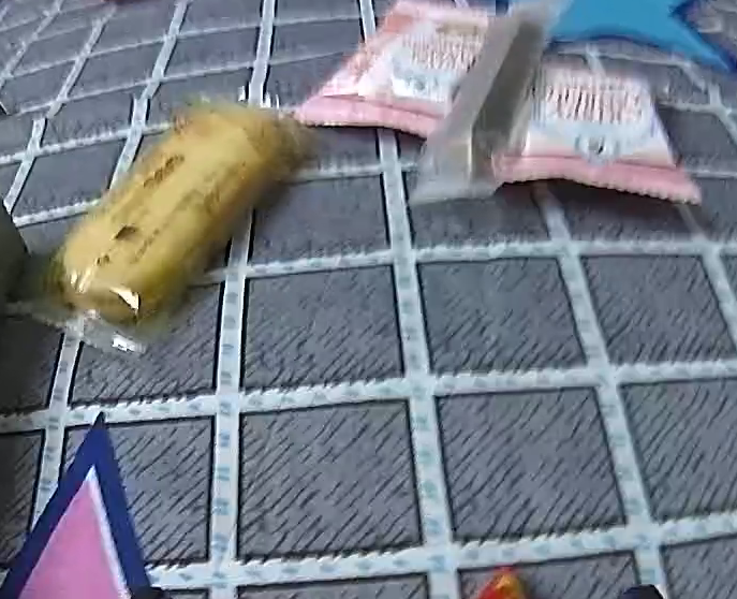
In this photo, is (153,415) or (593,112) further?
(593,112)

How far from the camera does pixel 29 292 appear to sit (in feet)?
0.551

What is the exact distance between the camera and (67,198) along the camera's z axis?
19.5 cm

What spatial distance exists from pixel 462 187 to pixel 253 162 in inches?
2.23

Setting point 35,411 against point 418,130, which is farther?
point 418,130

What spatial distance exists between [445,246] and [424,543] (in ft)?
0.258

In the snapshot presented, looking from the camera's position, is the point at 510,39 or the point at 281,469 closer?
the point at 281,469

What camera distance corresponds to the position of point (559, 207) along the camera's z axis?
0.178 m

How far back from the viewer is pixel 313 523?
123mm

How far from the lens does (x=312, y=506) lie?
0.125 metres

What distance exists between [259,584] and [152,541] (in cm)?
2.4

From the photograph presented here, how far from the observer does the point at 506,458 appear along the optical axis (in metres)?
0.130

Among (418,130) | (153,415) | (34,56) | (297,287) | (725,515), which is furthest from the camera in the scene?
(34,56)

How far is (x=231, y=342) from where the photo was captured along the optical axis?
0.498 ft

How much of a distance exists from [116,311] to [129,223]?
25 mm

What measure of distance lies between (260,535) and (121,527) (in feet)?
0.098

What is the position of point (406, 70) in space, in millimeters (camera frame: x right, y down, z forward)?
(11, -73, 200)

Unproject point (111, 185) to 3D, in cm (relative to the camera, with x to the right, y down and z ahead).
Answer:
(-8.1, -3.9, 19.8)

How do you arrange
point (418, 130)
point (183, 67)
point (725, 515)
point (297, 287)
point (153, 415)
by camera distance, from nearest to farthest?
point (725, 515), point (153, 415), point (297, 287), point (418, 130), point (183, 67)

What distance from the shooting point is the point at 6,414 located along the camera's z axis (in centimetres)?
14.2

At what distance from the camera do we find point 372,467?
13.0 cm

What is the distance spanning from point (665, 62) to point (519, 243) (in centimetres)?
13.8

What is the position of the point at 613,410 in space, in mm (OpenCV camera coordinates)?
(54, 23, 136)
